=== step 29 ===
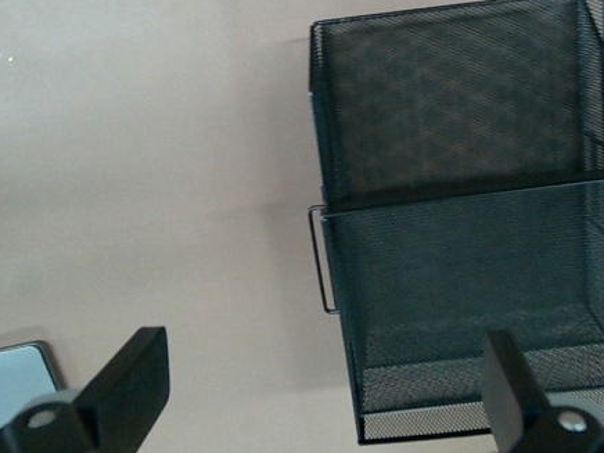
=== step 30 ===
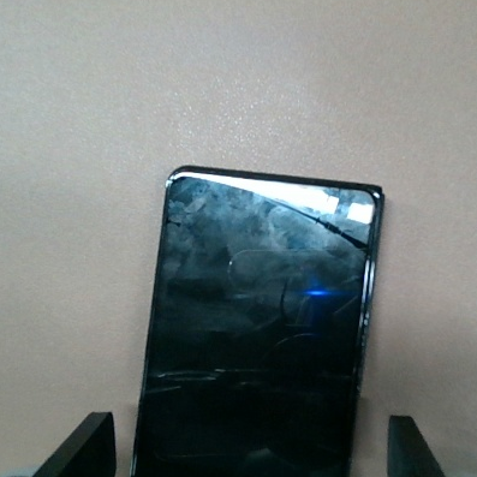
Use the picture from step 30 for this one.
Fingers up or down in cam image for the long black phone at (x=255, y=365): up
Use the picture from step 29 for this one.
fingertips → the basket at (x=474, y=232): 40 centimeters
